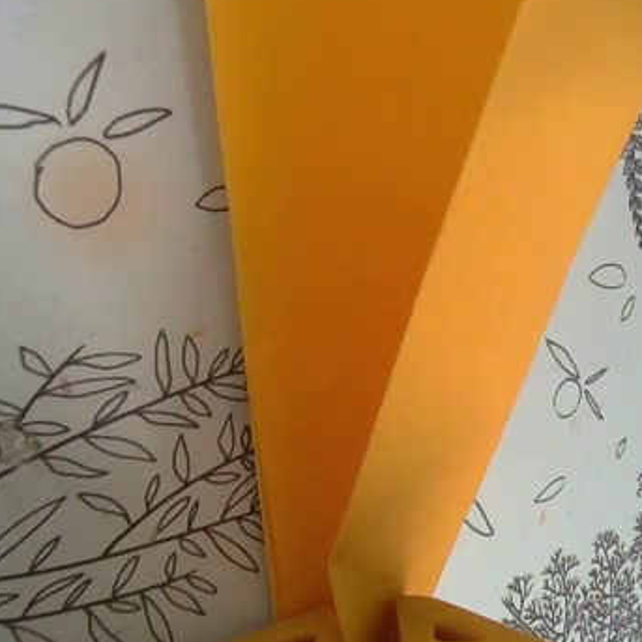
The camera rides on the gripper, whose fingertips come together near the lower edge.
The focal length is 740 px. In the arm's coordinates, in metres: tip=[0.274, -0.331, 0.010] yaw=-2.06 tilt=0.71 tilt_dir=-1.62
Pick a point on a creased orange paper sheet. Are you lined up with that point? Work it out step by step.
Creased orange paper sheet: at (431, 75)
Where the gripper would land if it went straight down: (373, 636)
Error right in the image ≈ 0.005 m
Error up in the image ≈ 0.067 m
Image right, in the arm's axes = (cos(yaw), sin(yaw)) = (cos(-2.06), sin(-2.06)) = (-0.470, -0.883)
Image up, in the arm's axes = (-sin(yaw), cos(yaw)) = (0.883, -0.470)
Move = error right * image right + error up * image up = 0.005 * (-0.470, -0.883) + 0.067 * (0.883, -0.470) = (0.057, -0.036) m
New position = tip + move = (0.274, -0.331) + (0.057, -0.036) = (0.331, -0.367) m
Distance to move = sqrt(0.057^2 + (-0.036)^2) = 0.067 m
Lined up (within 0.02 m)? 0.067 >= 0.02, so no
